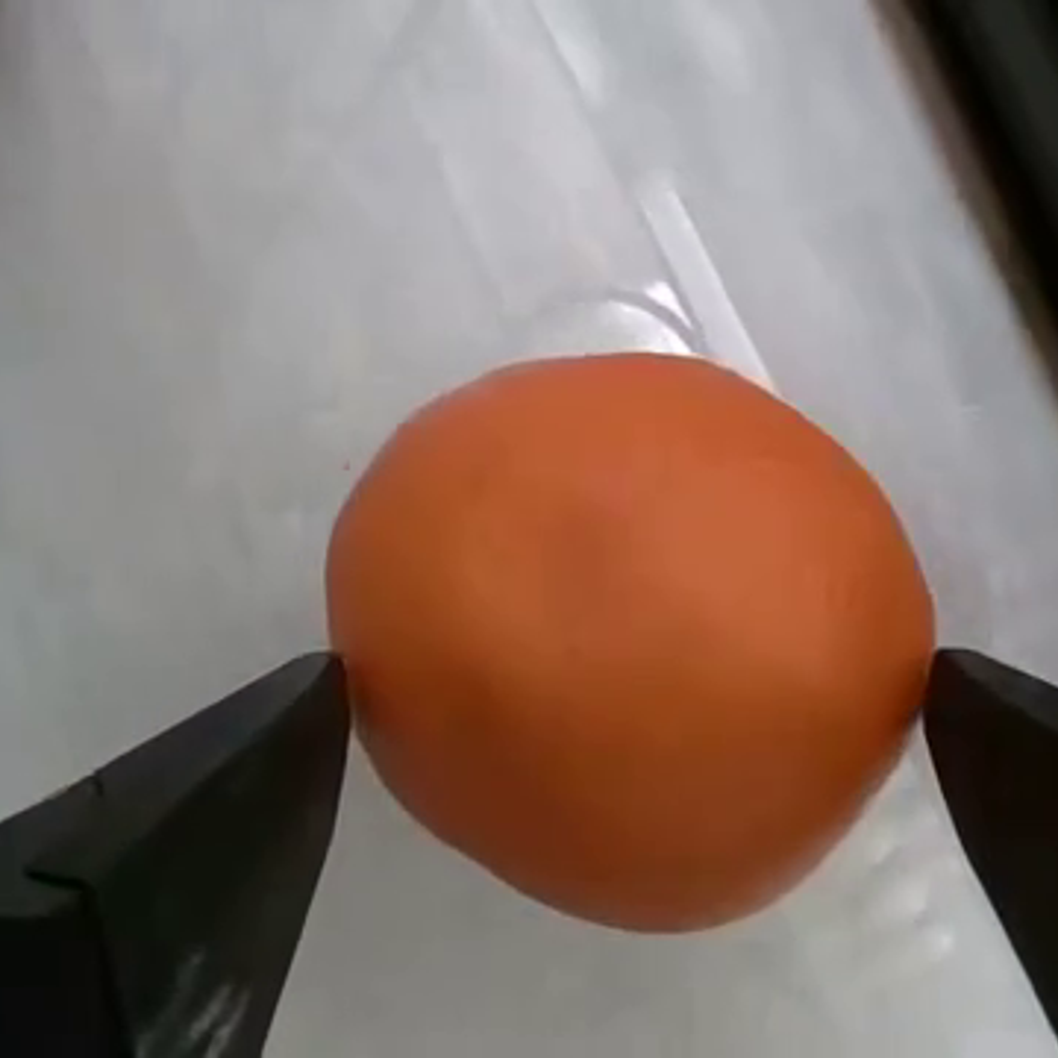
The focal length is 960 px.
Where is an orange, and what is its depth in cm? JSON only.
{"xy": [618, 624], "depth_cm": 9.7}
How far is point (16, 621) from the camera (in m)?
0.184
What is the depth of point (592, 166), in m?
0.167
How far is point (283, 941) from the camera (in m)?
0.088
